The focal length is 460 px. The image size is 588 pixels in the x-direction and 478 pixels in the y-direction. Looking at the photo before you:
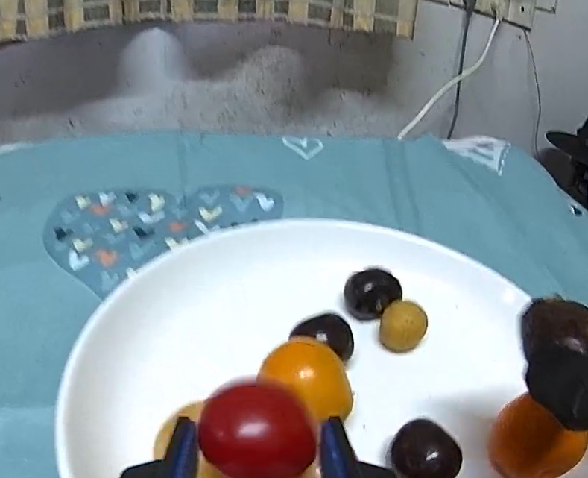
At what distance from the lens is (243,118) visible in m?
0.954

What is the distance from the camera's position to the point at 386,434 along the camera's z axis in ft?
0.633

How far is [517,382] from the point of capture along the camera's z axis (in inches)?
8.70

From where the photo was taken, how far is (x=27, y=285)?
0.810 ft

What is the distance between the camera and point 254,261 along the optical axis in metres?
0.262

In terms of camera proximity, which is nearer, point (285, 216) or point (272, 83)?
point (285, 216)

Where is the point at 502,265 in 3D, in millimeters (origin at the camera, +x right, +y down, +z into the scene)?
(159, 16, 323)

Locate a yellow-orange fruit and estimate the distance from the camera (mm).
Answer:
(307, 371), 175 mm

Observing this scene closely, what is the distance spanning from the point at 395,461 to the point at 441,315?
0.114 meters

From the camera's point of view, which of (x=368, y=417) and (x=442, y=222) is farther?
(x=442, y=222)

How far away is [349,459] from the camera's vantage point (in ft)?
0.308

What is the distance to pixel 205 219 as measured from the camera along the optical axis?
31.5cm

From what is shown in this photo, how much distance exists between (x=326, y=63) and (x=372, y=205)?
0.651 m

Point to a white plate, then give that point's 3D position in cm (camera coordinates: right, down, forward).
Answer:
[227,315], at (-3.5, 4.0, 23.8)

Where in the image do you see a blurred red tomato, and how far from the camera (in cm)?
(257,442), 10.2 cm

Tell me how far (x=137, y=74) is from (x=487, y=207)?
728 millimetres

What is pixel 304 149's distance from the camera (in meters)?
0.463

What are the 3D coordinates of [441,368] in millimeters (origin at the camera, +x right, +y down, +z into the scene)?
(81, 67, 232)

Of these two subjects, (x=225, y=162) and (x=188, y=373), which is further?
(x=225, y=162)

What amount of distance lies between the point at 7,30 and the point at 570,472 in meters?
0.870
